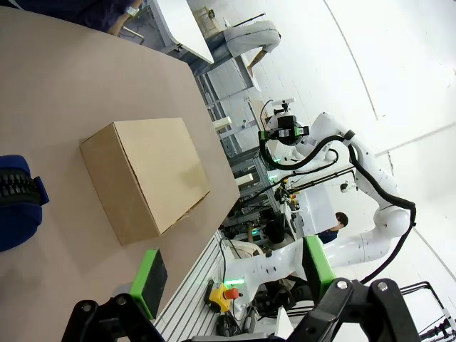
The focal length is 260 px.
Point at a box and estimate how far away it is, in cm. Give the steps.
Position in the image: (147, 174)
Edge pixels: (125, 121), (169, 227)
Size in the image = sqrt((169 - 125)^2 + (227 - 121)^2) = 115 px
True size ≈ 17.8 cm
Distance from the camera = focal length * true size / size in the image = 260 * 17.8 / 115 = 40.2 cm
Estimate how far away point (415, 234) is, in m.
3.100
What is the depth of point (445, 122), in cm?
308.4
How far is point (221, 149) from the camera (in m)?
1.040
